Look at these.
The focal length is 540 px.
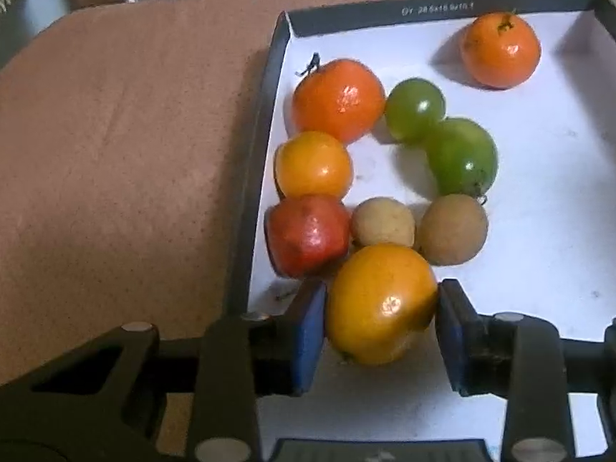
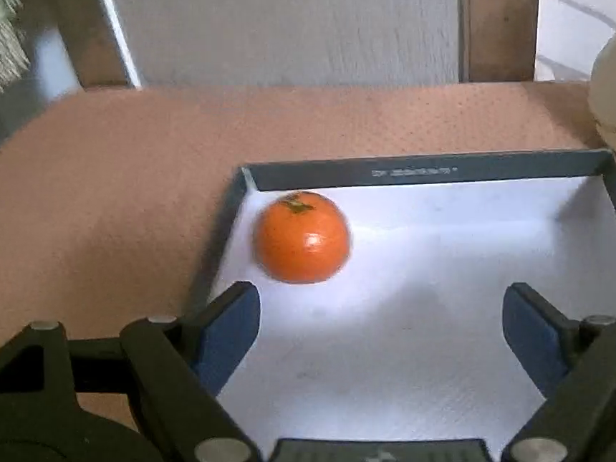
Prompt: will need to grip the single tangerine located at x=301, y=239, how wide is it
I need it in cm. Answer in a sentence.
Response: The single tangerine located at x=301, y=239 has a width of 4.1 cm.

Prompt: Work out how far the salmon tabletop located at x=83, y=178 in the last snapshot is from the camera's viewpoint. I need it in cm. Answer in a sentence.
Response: The salmon tabletop located at x=83, y=178 in the last snapshot sits 31.0 cm from the camera.

